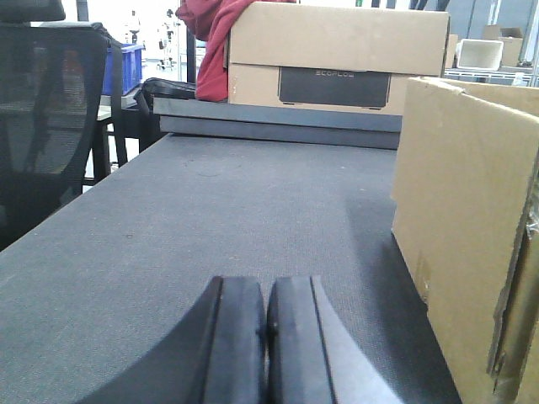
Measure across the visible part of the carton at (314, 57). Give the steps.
Physical span ≈ 48.2 cm
Edges: (229, 52), (443, 65)
Apparent span = √((443 − 229)² + (65 − 52)²) = 214 px
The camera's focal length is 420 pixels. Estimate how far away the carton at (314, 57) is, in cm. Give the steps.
Depth = focal length × physical span ÷ apparent span = 420 × 48.2 ÷ 214 = 94.6 cm
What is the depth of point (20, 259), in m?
0.440
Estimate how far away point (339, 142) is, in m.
0.981
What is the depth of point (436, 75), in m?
0.950
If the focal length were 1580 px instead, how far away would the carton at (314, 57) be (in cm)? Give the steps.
Depth = focal length × physical span ÷ apparent span = 1580 × 48.2 ÷ 214 = 355.9 cm
